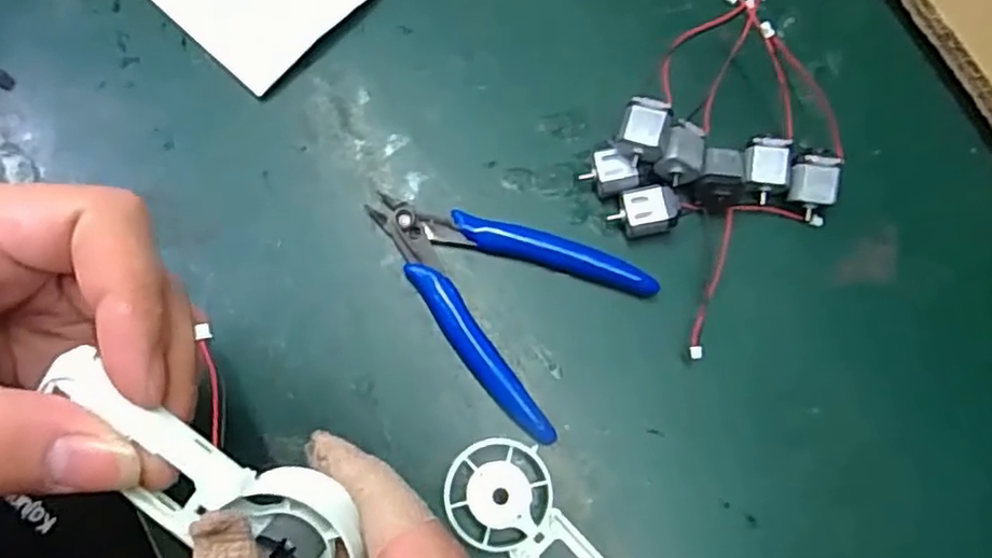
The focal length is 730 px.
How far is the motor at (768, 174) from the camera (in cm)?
31.0
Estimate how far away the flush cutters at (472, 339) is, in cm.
30.1
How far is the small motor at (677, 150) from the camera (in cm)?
30.5
